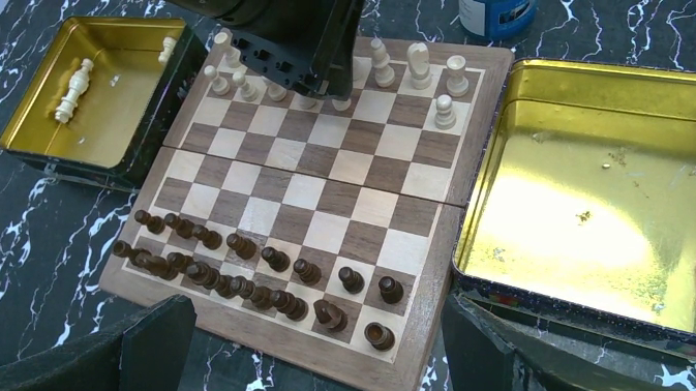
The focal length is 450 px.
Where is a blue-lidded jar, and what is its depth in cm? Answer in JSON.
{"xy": [493, 20], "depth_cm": 36.9}
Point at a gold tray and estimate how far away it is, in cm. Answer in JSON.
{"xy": [622, 216], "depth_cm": 31.2}
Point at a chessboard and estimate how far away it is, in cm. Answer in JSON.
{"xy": [335, 186], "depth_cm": 35.7}
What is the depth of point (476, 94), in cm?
35.1
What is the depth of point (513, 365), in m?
0.09
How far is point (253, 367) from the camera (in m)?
0.35
